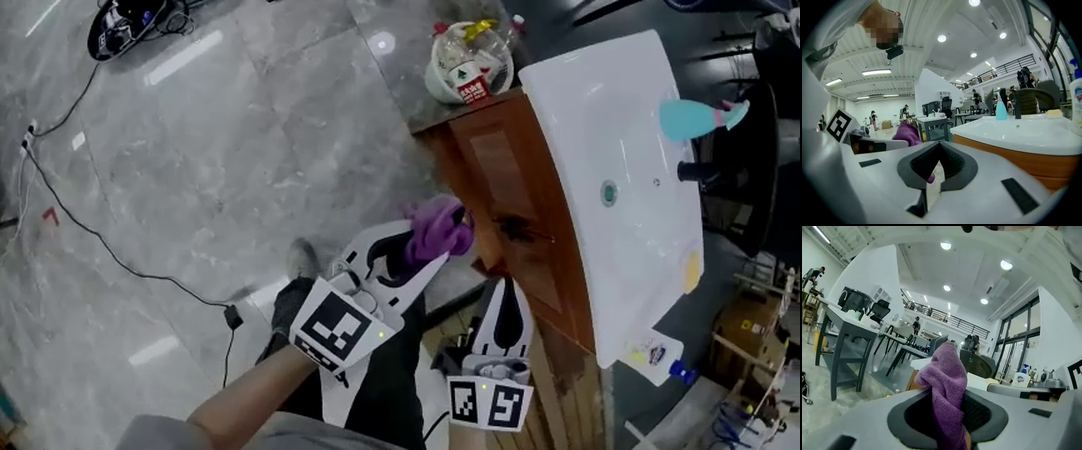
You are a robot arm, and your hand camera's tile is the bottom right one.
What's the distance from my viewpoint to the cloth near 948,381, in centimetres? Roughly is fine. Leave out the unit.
8
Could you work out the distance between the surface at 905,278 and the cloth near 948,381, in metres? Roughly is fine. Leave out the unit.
9.16
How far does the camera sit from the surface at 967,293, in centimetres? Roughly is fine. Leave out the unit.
604
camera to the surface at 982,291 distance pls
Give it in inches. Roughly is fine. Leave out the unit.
203
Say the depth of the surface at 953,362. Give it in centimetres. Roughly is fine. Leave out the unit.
9
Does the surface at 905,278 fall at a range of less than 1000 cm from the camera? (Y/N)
Y
